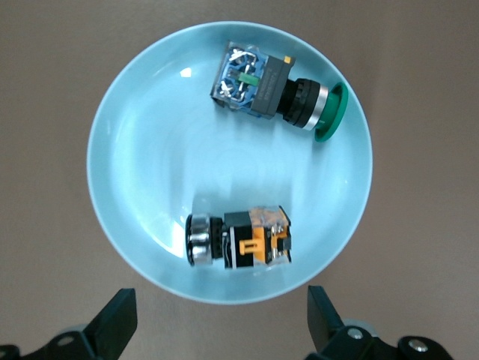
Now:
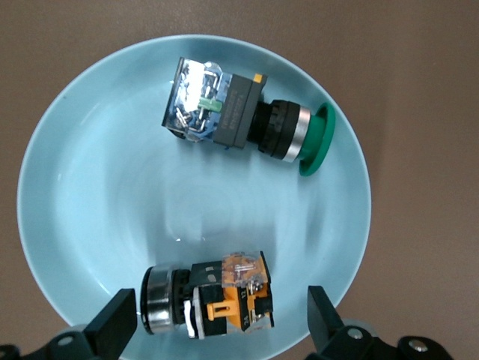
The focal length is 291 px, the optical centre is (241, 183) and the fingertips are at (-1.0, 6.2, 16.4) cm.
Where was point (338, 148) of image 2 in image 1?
[347, 121]
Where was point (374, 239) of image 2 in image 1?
[372, 201]
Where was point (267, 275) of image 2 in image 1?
[287, 220]
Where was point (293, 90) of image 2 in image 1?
[313, 71]
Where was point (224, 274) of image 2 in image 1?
[252, 219]
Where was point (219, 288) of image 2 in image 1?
[250, 228]
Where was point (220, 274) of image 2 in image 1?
[249, 219]
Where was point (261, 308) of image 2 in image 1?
[282, 247]
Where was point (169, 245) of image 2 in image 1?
[204, 198]
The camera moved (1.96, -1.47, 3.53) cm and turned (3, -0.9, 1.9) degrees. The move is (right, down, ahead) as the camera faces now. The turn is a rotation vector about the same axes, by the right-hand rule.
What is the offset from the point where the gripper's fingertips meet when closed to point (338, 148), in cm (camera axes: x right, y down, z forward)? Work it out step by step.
Match in image 1: (347, 121)
Lens distortion: small
With the camera's turn undone = (347, 121) rotated by (-3, 0.9, -1.9) degrees = (349, 133)
Shift in y = 133 - 148 = -15 px
Pixels from centre = 133 - 183 = -50 px
Depth = (focal length · move down - pixels from centre · move ahead) / shift = (291 · (-1.47) - (-50) · 3.53) / (-15) = (-427.77 - (-176.5)) / (-15) = -251.27 / (-15) = 16.8 cm
Right of the camera = (x - centre x) · depth / focal length = (338 - 241) · 16.8 / 291 = 5.6 cm
Down from the camera = (y - centre y) · depth / focal length = (148 - 183) · 16.8 / 291 = -2.0 cm
Offset = (right, down, depth) - fingertips = (5.6, -2.0, 16.8) - (-1.0, 6.2, 16.4) = (6.6, -8.2, 0.4) cm
Would closing now pinch that exact spot? no
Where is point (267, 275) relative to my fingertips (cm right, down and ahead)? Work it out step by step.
Match in image 1: (287, 220)
Lens distortion: small
With the camera's turn undone = (287, 220) rotated by (-3, 0.9, -1.9) degrees = (294, 234)
Shift in y = 234 - 275 = -41 px
Pixels from centre = 234 - 183 = 51 px
Depth = (focal length · move down - pixels from centre · move ahead) / shift = (291 · (-1.47) - 51 · 3.53) / (-41) = (-427.77 - 180.03) / (-41) = -607.8 / (-41) = 14.8 cm
Right of the camera = (x - centre x) · depth / focal length = (267 - 241) · 14.8 / 291 = 1.3 cm
Down from the camera = (y - centre y) · depth / focal length = (275 - 183) · 14.8 / 291 = 4.7 cm
Offset = (right, down, depth) - fingertips = (1.3, 4.7, 14.8) - (-1.0, 6.2, 16.4) = (2.3, -1.5, -1.6) cm
Would closing now pinch that exact spot? maybe
